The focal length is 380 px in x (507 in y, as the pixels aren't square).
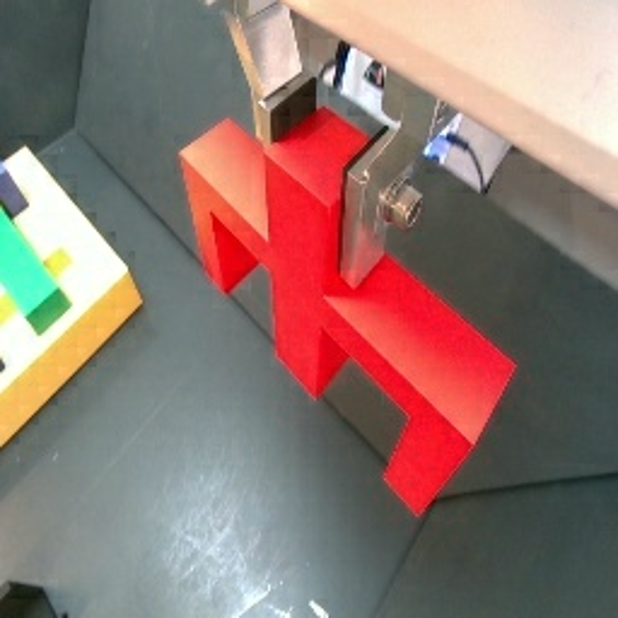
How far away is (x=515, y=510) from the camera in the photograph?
1.030 ft

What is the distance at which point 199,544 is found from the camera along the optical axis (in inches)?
13.73

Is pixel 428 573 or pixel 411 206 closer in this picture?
pixel 411 206

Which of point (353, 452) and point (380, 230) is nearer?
point (380, 230)

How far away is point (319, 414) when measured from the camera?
40.3cm

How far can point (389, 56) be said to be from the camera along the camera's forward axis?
0.08 metres

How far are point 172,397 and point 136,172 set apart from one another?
256mm

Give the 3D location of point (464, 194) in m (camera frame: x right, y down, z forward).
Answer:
(0.137, -0.073, 0.316)

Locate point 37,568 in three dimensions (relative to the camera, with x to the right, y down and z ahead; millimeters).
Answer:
(-239, 176, 337)

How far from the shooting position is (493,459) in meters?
0.33

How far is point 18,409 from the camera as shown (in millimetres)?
375

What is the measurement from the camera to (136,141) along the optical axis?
0.51 meters

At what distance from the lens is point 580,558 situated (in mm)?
268

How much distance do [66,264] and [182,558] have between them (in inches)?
10.47

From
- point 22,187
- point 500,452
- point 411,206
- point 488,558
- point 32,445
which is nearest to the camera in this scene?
point 411,206

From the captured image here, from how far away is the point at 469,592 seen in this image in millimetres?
292

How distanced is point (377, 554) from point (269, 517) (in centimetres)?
10.5

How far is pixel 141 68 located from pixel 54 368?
306 mm

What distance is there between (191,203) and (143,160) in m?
0.37

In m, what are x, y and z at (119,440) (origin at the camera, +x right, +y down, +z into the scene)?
(-0.189, 0.102, 0.387)

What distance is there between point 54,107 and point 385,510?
616 mm

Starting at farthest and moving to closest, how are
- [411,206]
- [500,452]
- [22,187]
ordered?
[22,187], [500,452], [411,206]

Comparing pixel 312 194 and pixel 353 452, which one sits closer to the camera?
pixel 312 194
